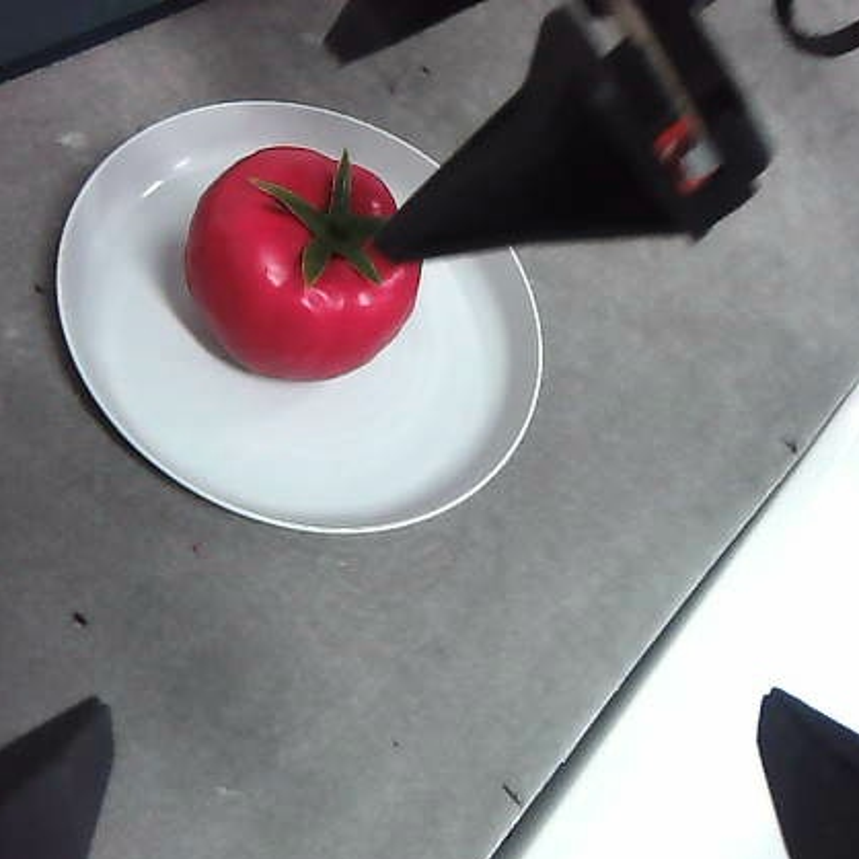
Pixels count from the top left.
Prompt: In a selfie-style mirrored version of this photo, is the tomato at (296, 292) on the right side?
Response: Yes

Prompt: Sweeping sideways from the photo's centre, which direction gets you to the edge without ever passing the tomato at (296, 292), left or right?
Response: Right

